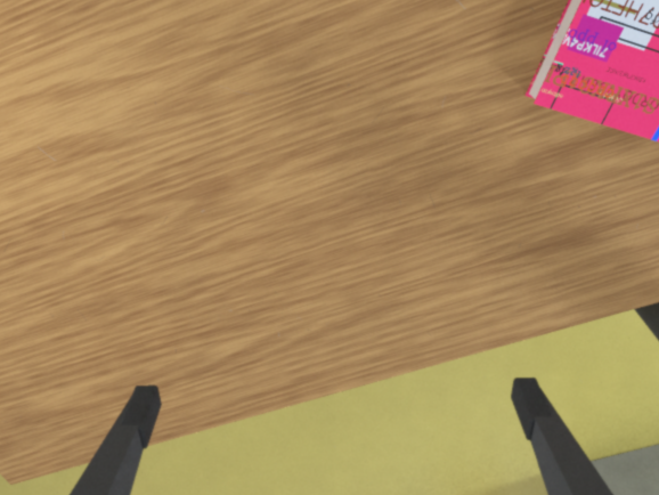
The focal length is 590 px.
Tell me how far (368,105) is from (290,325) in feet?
0.618

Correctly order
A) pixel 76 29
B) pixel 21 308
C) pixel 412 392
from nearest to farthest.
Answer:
pixel 76 29, pixel 21 308, pixel 412 392

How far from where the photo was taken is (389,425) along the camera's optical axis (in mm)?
1643

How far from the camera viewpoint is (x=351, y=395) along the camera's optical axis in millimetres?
1583

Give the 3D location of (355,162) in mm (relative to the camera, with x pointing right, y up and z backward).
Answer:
(18, 59, -406)

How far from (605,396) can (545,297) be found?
1.324m

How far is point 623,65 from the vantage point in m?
0.355

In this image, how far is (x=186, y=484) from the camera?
5.750ft

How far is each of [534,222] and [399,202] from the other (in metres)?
0.101

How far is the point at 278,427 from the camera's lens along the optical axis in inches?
64.56

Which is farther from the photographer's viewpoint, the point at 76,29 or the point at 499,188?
the point at 499,188

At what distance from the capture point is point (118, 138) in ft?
1.298

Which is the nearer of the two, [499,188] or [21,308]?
[499,188]

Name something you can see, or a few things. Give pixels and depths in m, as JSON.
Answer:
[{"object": "book", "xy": [629, 54], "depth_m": 0.352}]

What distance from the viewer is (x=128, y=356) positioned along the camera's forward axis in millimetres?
489

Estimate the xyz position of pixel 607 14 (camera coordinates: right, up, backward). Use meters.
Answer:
(0.162, 0.136, -0.341)

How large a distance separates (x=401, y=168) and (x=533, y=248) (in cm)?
12.1

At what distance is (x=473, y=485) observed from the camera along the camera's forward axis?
5.810 ft
